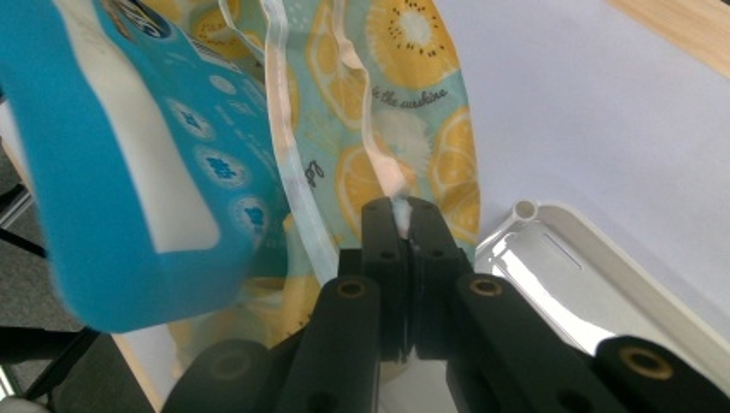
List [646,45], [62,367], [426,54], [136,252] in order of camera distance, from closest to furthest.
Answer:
1. [136,252]
2. [426,54]
3. [646,45]
4. [62,367]

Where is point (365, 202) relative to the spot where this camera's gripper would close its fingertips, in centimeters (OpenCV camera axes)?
(-0.8, -0.8, 0.8)

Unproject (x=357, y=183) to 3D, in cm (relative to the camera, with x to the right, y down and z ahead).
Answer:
(-0.2, -0.8, 12.5)

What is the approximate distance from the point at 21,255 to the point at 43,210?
1.536 m

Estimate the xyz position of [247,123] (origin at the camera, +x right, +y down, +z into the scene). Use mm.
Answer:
(-46, -33, 147)

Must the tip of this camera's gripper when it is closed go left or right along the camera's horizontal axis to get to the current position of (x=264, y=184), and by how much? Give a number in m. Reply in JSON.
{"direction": "left", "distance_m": 0.039}

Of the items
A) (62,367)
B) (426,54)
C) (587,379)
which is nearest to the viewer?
(587,379)

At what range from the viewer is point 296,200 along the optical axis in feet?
0.358

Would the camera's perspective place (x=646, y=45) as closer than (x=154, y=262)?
No

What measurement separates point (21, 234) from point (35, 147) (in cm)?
155.9

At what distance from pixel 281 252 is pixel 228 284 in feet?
0.086

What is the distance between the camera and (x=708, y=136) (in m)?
0.277

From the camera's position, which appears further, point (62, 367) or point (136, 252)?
point (62, 367)

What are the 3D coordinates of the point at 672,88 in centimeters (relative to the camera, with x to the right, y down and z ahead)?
(23.9, -9.1, 28.9)

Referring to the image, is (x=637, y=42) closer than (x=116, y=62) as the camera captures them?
No

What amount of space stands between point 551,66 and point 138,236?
0.334 metres

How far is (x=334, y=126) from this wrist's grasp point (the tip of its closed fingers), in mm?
42

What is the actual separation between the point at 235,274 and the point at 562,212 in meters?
0.237

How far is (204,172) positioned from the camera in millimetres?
110

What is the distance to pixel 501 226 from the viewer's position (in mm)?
255

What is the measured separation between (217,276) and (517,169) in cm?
26.8

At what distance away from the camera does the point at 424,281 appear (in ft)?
0.262

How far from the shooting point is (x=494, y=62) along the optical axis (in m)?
0.321

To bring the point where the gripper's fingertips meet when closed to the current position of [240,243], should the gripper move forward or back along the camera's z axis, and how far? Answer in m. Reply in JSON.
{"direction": "back", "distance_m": 0.025}

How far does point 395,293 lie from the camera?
0.262 ft

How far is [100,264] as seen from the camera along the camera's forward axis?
6.7 cm

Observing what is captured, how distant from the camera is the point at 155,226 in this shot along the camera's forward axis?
0.079m
